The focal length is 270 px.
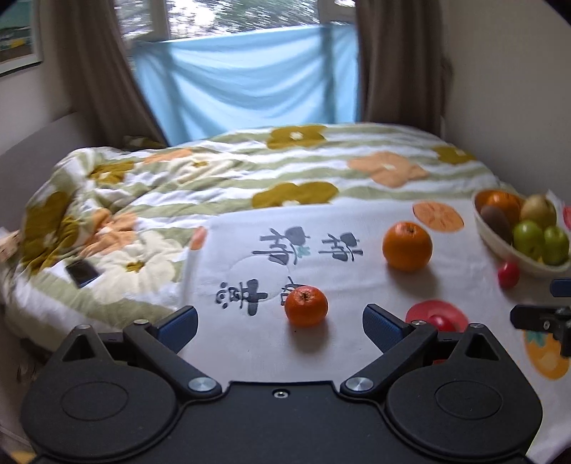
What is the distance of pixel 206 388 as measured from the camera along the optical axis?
6.0 centimetres

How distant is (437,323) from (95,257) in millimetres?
829

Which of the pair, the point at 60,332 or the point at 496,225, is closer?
the point at 496,225

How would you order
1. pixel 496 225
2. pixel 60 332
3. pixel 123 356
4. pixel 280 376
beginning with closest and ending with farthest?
pixel 123 356 < pixel 280 376 < pixel 496 225 < pixel 60 332

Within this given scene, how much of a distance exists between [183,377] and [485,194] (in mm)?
467

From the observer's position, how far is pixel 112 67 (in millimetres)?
1020

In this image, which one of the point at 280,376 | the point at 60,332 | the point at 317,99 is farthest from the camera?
the point at 317,99

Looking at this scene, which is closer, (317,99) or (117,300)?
(117,300)

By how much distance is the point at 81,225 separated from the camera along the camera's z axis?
0.68m

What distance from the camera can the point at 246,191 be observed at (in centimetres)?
83.3

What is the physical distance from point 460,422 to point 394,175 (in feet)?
2.95

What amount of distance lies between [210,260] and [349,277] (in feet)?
0.55

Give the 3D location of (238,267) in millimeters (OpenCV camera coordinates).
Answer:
(-50, 23, 306)

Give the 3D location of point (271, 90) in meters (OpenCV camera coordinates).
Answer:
(-0.055, -0.922, 1.362)

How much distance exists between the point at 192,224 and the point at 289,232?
47.2cm

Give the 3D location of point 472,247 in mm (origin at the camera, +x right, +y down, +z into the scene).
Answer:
(258, -1, 292)

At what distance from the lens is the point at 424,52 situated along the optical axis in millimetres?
1029

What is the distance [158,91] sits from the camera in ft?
4.22

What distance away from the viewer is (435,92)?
3.766 feet

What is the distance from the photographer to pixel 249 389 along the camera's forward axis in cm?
6.2

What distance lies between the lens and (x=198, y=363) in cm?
21.5

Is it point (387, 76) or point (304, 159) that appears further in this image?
point (387, 76)

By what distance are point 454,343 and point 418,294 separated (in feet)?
0.61
